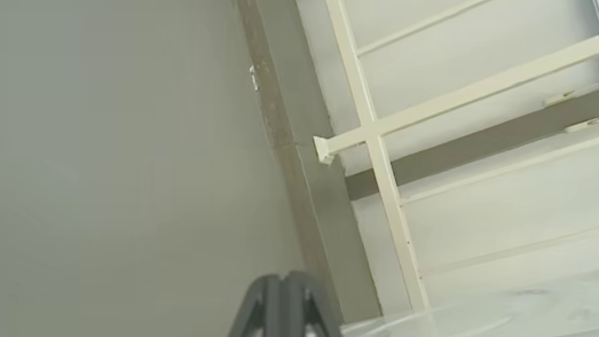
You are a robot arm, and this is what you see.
From this vantage point, how far off is pixel (116, 222)?
0.83 m

How far into the scene is pixel (316, 148), counting from the camera?
1.31 m

At what distance from the camera does pixel (324, 166) appear?
1.35 m

Tell me the depth offset from pixel (173, 323) to pixel (259, 102).
0.47 m

does pixel (307, 0) exceed 0.7 m in distance from the camera
yes

